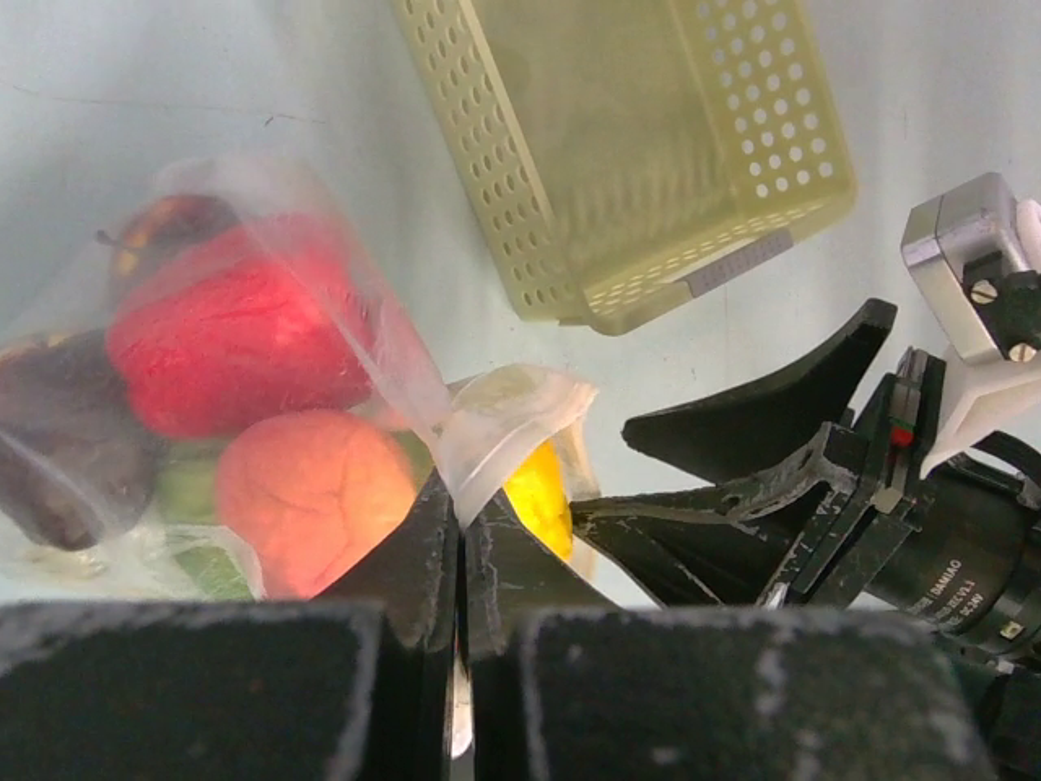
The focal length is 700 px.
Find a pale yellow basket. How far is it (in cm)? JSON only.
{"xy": [638, 114], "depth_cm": 44.5}
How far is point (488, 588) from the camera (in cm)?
8.3
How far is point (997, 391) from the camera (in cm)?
18.0
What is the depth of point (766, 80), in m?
0.427
